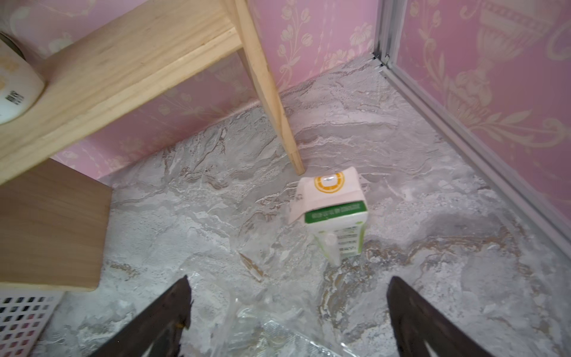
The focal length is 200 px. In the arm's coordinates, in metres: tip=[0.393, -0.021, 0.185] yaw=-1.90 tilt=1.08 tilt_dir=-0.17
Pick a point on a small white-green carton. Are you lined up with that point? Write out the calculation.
Small white-green carton: pixel (333, 213)
Spot straight below the gripper: (327, 308)
Gap right in the image ≈ 0.025 m
Gap up in the image ≈ 0.045 m
Image right, in the arm's axes = (cos(yaw), sin(yaw)) = (cos(-1.90), sin(-1.90)) = (-0.323, -0.946)
Image up, in the arm's axes = (-sin(yaw), cos(yaw)) = (0.946, -0.323)
Move = gap right × image right + gap up × image up = 0.025 × (-0.323, -0.946) + 0.045 × (0.946, -0.323) = (0.034, -0.038) m
Goal = tip + move = (0.393, -0.021) + (0.034, -0.038) = (0.427, -0.059) m
Length of the move = √(0.034² + (-0.038)²) = 0.051 m
Lined up (within 0.02 m)? 0.051 ≥ 0.02, so no
